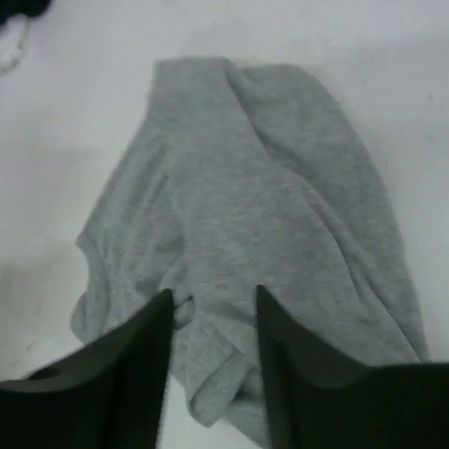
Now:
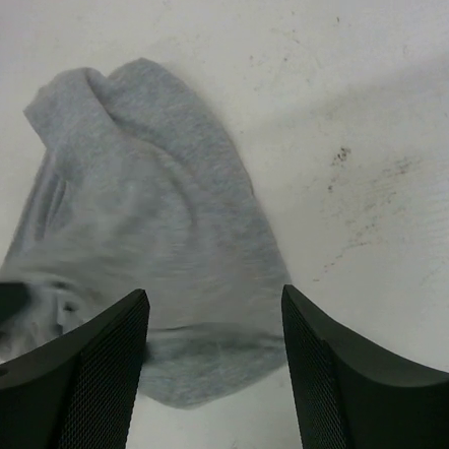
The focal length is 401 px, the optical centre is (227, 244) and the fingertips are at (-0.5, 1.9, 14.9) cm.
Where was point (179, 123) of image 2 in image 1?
[334, 159]
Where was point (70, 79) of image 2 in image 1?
[209, 75]
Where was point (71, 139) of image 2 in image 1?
[206, 150]
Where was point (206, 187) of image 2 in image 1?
[356, 239]
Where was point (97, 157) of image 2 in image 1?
[232, 178]
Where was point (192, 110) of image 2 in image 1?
[353, 147]
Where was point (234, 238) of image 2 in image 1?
[384, 305]
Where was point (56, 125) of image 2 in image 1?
[184, 124]
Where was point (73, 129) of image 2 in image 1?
[210, 139]
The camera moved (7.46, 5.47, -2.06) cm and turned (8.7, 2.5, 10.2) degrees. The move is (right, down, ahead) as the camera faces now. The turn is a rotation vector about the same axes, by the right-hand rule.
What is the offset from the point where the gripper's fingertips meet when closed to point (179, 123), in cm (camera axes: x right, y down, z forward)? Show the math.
In image 1: (334, 159)
Lens distortion: small
Without the rotation = (334, 159) rotated by (-8.7, -2.5, -10.2) degrees = (302, 206)
Disparity in x = 302 - 179 = 123 px
Pixels from centre = 302 - 227 = 75 px
Depth = (focal length × move right - pixels from centre × move ahead) / disparity = (401 × 7.46 - 75 × (-2.06)) / 123 = (2991.46 - (-154.5)) / 123 = 3145.96 / 123 = 25.6 cm
Right of the camera = (x - centre x) × depth / focal length = (179 - 227) × 25.6 / 401 = -3.1 cm
Down from the camera = (y - centre y) × depth / focal length = (123 - 244) × 25.6 / 401 = -7.7 cm
From the fingertips = (right, down, depth) - fingertips = (-3.1, -7.7, 25.6) - (-0.5, 1.9, 14.9) = (-2.6, -9.6, 10.7) cm
Is that point where the fingertips would close? no
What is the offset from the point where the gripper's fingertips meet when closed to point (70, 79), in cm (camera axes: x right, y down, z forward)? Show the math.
In image 1: (209, 75)
Lens distortion: small
Without the rotation = (209, 75) rotated by (-8.7, -2.5, -10.2) degrees = (170, 149)
Disparity in x = 170 - 70 = 100 px
Pixels from centre = 170 - 227 = -57 px
Depth = (focal length × move right - pixels from centre × move ahead) / disparity = (401 × 7.46 - (-57) × (-2.06)) / 100 = (2991.46 - 117.42) / 100 = 2874.04 / 100 = 28.7 cm
Right of the camera = (x - centre x) × depth / focal length = (70 - 227) × 28.7 / 401 = -11.2 cm
Down from the camera = (y - centre y) × depth / focal length = (79 - 244) × 28.7 / 401 = -11.8 cm
From the fingertips = (right, down, depth) - fingertips = (-11.2, -11.8, 28.7) - (-0.5, 1.9, 14.9) = (-10.7, -13.7, 13.8) cm
Is that point where the fingertips would close? no
